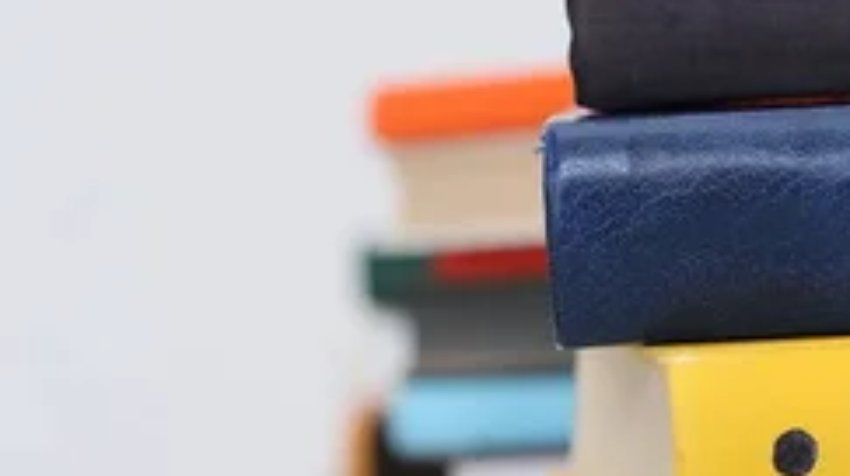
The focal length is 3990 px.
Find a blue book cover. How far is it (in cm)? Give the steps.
Pixel: (480, 414)
Opposite edges: (386, 421), (571, 411)
Size in the image = sqrt((571 - 386)^2 + (421 - 411)^2) = 185 px
Actual size: about 4.8 cm
Distance from the camera = focal length * actual size / size in the image = 3990 * 4.8 / 185 = 103.5 cm
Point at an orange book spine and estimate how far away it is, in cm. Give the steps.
Pixel: (470, 106)
Opposite edges: (372, 117), (571, 92)
Size in the image = sqrt((571 - 372)^2 + (117 - 92)^2) = 201 px
Actual size: about 5.1 cm
Distance from the camera = focal length * actual size / size in the image = 3990 * 5.1 / 201 = 101.2 cm
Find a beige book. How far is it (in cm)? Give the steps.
Pixel: (470, 187)
Opposite edges: (397, 183), (540, 190)
Size in the image = sqrt((540 - 397)^2 + (190 - 183)^2) = 143 px
Actual size: about 3.7 cm
Distance from the camera = focal length * actual size / size in the image = 3990 * 3.7 / 143 = 103.2 cm
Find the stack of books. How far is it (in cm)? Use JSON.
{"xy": [477, 446], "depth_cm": 104.3}
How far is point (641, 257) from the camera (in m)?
0.700
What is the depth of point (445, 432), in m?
1.039
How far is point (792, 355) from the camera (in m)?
0.703
